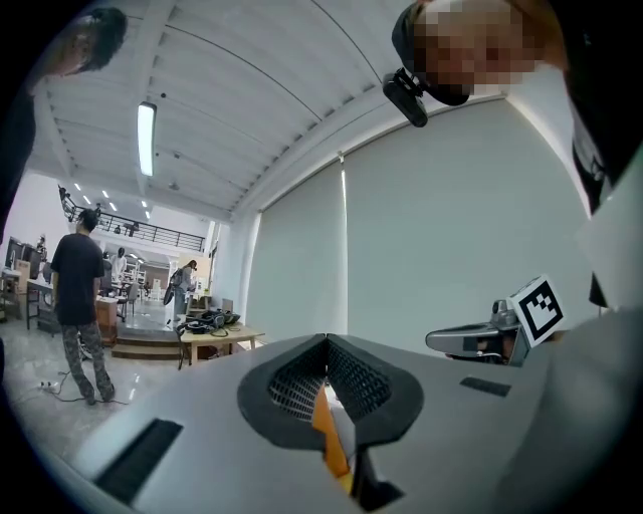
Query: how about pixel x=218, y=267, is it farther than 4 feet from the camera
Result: yes
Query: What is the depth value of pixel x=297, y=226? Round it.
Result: 5 feet
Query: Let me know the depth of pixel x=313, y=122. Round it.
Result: 4 feet
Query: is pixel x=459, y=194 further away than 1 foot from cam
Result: yes
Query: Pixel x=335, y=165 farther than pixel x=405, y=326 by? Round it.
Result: 2 feet
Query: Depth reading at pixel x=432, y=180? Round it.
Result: 3 feet
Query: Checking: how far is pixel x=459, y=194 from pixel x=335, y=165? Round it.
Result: 4 feet
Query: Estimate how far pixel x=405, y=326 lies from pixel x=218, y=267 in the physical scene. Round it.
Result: 12 feet
